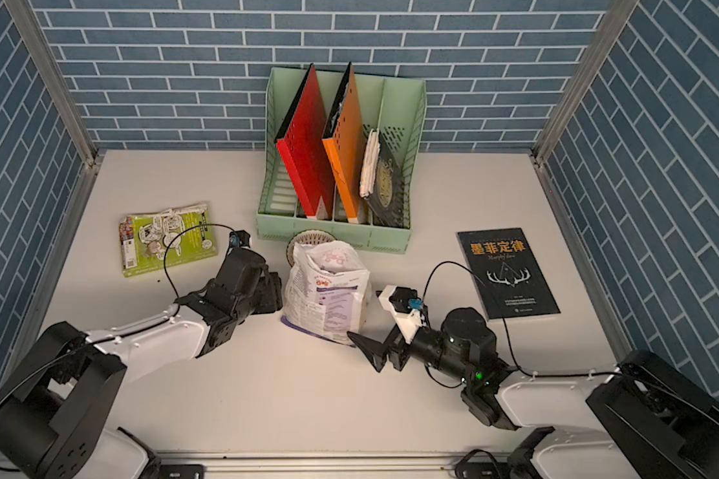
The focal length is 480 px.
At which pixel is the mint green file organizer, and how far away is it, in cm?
(396, 104), 105.0 cm
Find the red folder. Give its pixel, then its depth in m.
(304, 152), 0.864 m
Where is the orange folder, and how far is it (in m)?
(346, 149), 0.935 m
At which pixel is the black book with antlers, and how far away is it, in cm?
(509, 283), 98.5 cm
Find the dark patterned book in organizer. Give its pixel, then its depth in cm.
(388, 205), 99.5 cm
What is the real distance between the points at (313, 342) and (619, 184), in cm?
70.7
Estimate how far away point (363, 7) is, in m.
0.963
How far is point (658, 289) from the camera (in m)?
0.883
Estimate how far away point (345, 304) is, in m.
0.820
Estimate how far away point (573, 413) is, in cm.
54.0
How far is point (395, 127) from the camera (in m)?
1.099
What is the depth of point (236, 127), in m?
1.209
